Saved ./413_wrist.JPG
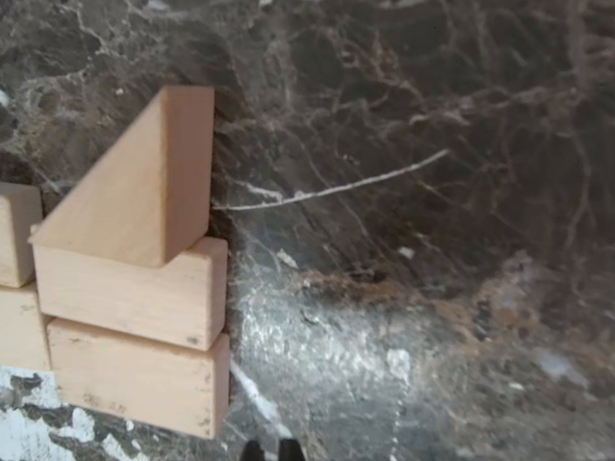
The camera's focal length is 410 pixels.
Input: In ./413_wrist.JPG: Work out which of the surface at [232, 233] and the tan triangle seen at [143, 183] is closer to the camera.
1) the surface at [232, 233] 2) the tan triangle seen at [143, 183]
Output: 2) the tan triangle seen at [143, 183]
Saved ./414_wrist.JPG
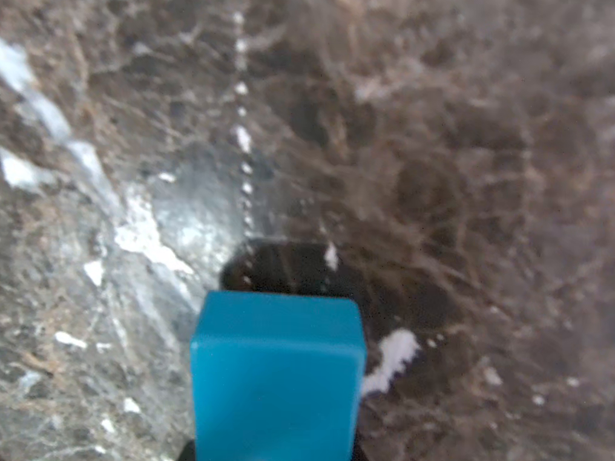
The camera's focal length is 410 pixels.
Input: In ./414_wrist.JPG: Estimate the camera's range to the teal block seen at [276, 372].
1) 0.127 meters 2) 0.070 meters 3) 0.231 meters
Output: 2) 0.070 meters
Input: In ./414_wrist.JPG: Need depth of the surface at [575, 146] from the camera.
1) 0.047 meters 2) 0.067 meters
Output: 2) 0.067 meters
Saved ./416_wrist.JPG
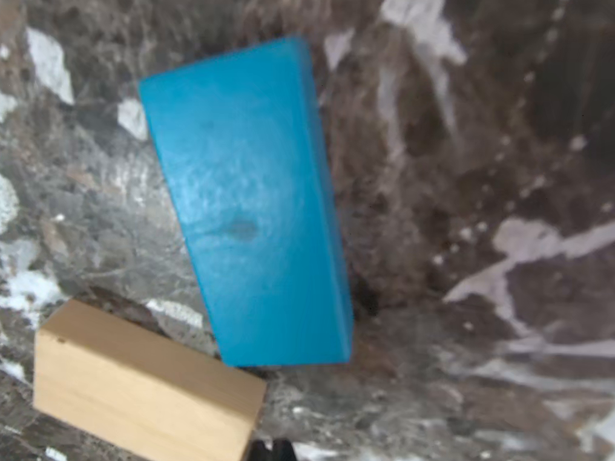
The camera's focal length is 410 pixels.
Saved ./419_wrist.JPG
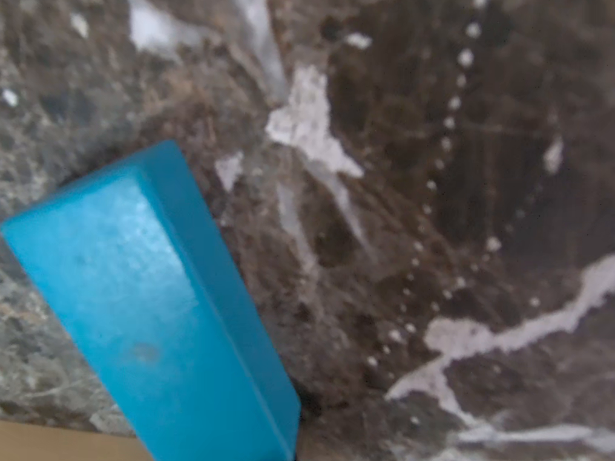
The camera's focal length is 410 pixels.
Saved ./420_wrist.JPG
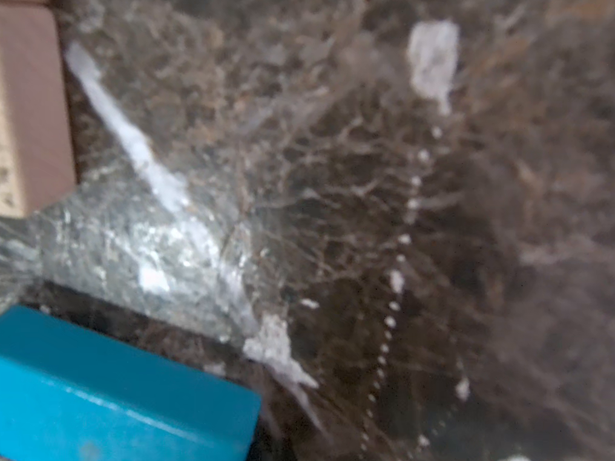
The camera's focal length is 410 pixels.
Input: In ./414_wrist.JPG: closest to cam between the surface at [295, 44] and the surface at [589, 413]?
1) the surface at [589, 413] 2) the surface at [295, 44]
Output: 2) the surface at [295, 44]
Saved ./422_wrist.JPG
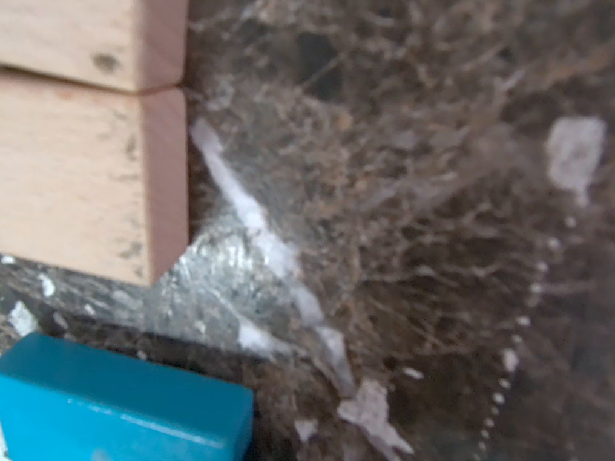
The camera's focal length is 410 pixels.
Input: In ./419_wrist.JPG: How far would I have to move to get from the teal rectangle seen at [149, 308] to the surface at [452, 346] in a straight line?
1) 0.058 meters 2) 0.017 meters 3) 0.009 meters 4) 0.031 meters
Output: 1) 0.058 meters
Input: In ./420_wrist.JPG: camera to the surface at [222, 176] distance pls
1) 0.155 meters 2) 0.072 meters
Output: 2) 0.072 meters
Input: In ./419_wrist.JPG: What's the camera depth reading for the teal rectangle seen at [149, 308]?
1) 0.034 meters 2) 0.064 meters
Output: 2) 0.064 meters
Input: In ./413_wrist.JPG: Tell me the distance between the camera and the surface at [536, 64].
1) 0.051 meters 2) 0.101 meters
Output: 2) 0.101 meters
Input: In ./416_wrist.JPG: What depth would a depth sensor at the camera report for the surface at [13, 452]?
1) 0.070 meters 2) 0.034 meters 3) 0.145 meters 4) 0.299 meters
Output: 3) 0.145 meters
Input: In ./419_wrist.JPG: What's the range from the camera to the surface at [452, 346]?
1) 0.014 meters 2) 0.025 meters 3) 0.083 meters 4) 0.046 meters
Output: 3) 0.083 meters
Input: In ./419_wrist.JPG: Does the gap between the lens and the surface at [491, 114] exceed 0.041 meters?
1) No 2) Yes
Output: 2) Yes
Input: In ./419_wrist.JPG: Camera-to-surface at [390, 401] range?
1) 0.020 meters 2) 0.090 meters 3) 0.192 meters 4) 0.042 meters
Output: 2) 0.090 meters
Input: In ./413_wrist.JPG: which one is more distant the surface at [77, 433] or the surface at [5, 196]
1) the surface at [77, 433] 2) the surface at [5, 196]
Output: 1) the surface at [77, 433]
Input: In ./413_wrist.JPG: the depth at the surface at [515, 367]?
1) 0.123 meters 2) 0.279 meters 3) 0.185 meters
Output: 1) 0.123 meters
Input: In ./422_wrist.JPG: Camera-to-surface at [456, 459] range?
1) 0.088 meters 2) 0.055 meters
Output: 1) 0.088 meters
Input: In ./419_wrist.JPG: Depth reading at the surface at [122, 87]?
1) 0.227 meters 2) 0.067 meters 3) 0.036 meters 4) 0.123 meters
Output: 2) 0.067 meters
